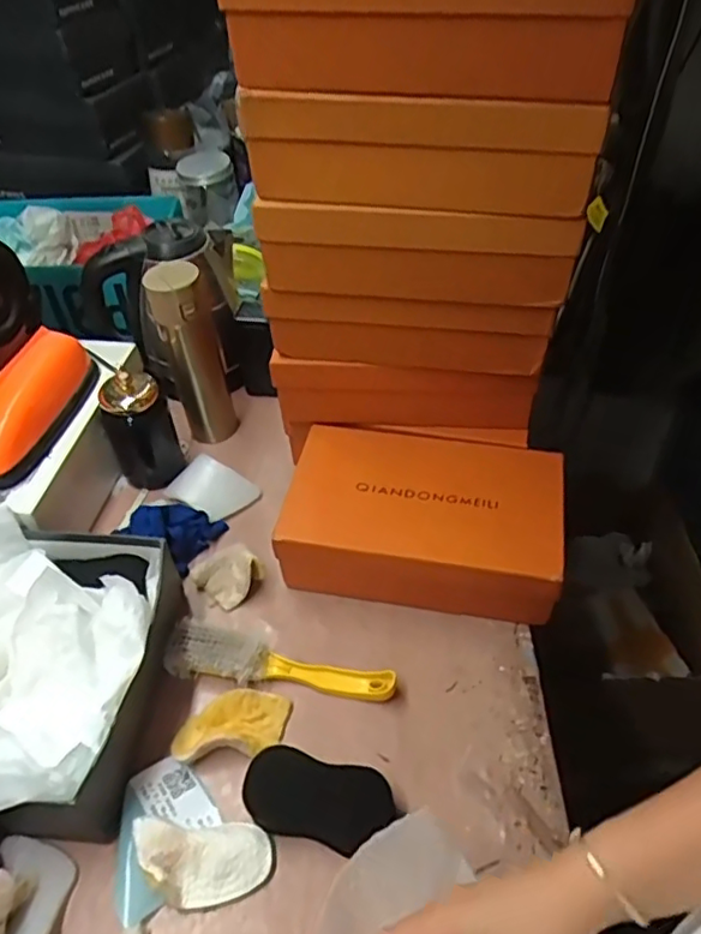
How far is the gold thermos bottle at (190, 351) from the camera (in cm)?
85.9
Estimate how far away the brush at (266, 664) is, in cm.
67.5
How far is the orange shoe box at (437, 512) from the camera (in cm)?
75.4
